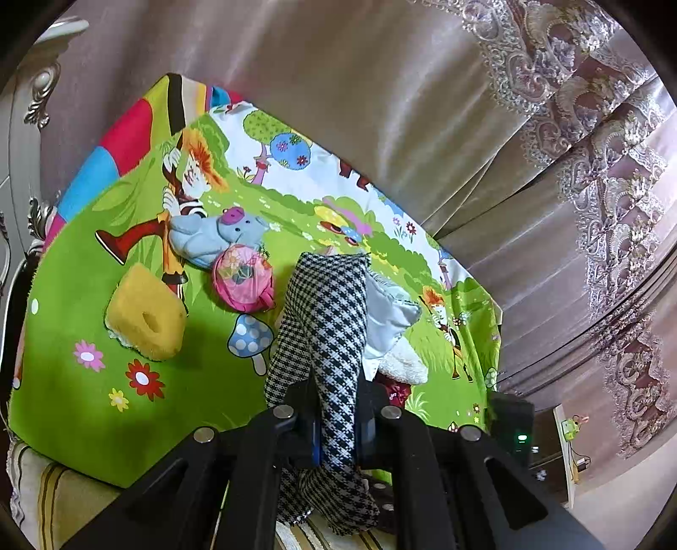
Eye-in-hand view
Which of point (141, 244) or point (474, 122) is the shorter distance from the camera?
Answer:
point (141, 244)
I'm trying to tell which is farther from the camera, point (218, 416) or point (345, 275).
Answer:
point (218, 416)
How do point (506, 252) and point (337, 353) compare, which is closer to the camera?
Answer:
point (337, 353)
what is distance of point (169, 248) to the camera
Answer:
23.1 cm
How far are point (337, 353) and point (345, 275) from each other?
Answer:
3.2 cm
What's the length of the vector from point (506, 252) to point (141, 244)?
Answer:
91.7 cm
Next, the distance between point (474, 122) and point (218, 416).
Answer:
66.5 cm
